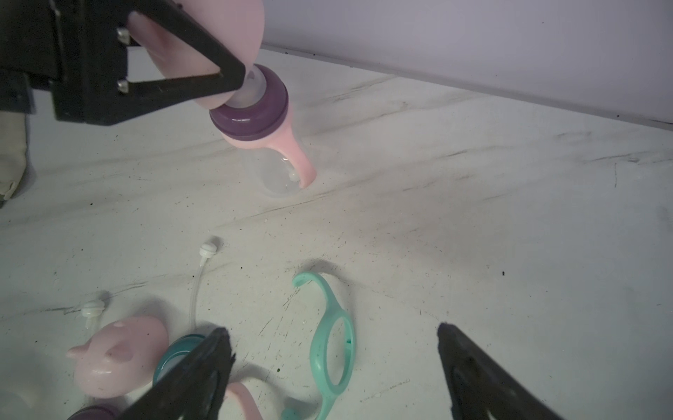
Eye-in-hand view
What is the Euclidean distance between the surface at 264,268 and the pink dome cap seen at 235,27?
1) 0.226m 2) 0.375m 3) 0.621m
1
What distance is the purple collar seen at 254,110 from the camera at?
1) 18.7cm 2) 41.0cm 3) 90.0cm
1
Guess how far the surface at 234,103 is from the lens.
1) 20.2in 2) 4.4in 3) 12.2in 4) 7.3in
4
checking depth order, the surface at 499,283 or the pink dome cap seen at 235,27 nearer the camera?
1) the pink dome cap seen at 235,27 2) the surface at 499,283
1
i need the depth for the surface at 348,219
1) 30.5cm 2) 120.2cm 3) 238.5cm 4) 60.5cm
1
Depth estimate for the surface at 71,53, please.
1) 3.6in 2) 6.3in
1
